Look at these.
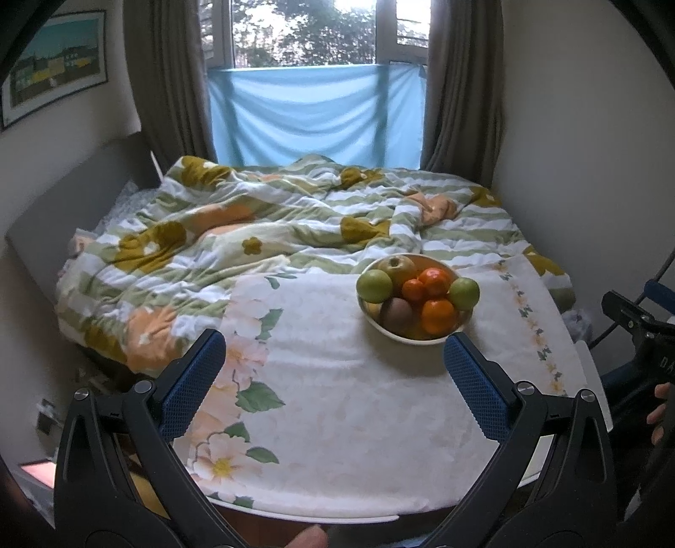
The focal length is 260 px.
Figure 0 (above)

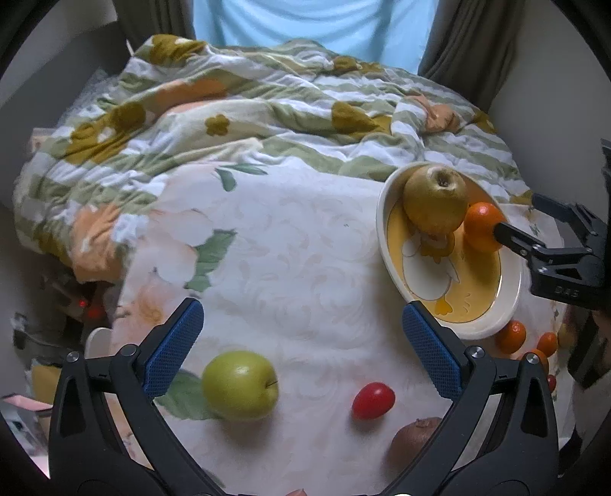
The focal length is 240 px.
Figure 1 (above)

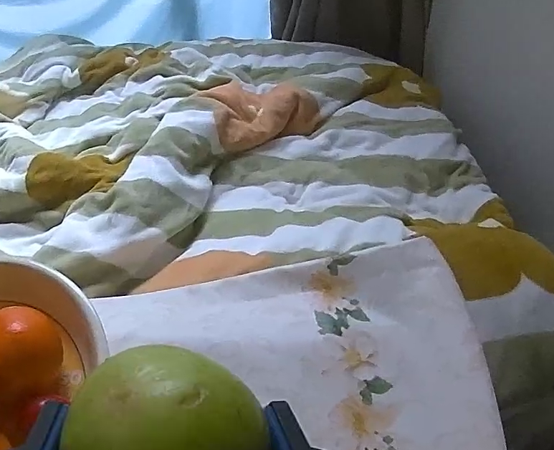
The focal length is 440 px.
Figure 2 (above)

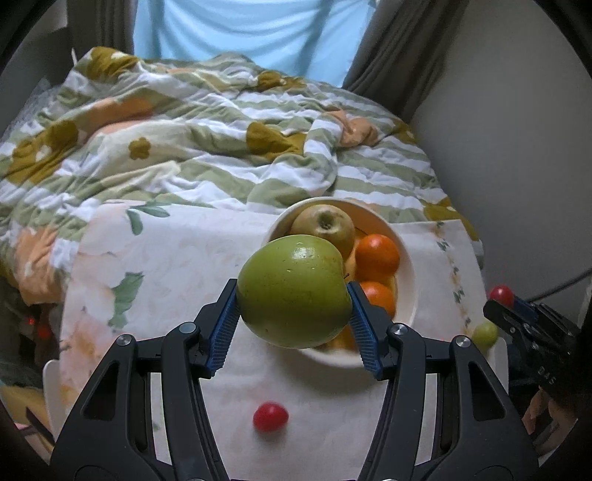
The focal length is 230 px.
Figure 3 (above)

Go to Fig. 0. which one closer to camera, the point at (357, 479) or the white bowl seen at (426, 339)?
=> the point at (357, 479)
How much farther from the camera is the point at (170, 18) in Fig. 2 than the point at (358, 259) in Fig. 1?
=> 41.8 in
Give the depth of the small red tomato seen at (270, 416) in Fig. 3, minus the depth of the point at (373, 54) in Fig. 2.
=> -44.1 in
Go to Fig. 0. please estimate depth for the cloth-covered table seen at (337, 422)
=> around 11.4 in
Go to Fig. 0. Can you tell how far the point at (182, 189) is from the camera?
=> around 38.7 in
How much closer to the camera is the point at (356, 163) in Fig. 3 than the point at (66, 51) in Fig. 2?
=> 10.3 in
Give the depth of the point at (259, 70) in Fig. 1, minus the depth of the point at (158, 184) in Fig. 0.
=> -28.2 in
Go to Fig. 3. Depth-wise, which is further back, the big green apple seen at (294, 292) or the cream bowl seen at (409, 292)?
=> the cream bowl
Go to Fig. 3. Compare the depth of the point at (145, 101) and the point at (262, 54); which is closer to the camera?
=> the point at (145, 101)
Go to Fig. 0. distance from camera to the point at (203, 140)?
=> around 50.0 in
